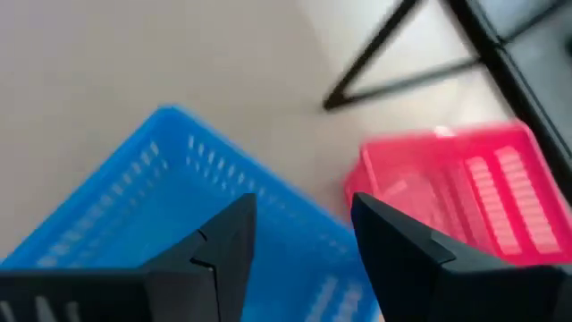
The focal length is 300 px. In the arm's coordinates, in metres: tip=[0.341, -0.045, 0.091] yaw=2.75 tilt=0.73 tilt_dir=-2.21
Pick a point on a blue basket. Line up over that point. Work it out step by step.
Blue basket: pixel (177, 173)
Going straight down, the gripper lands at: (271, 236)
Offset right in the image ≈ -0.063 m
Offset up in the image ≈ 0.038 m
Image right, in the arm's axes = (cos(yaw), sin(yaw)) = (cos(2.75), sin(2.75)) = (-0.924, 0.382)
Image up, in the arm's axes = (-sin(yaw), cos(yaw)) = (-0.382, -0.924)
Move = offset right × image right + offset up × image up = -0.063 × (-0.924, 0.382) + 0.038 × (-0.382, -0.924) = (0.044, -0.059) m
Target = tip + move = (0.341, -0.045) + (0.044, -0.059) = (0.385, -0.104) m
Distance to move = √(0.044² + (-0.059)²) = 0.074 m
Already lined up (within 0.02 m)? 0.074 ≥ 0.02, so no
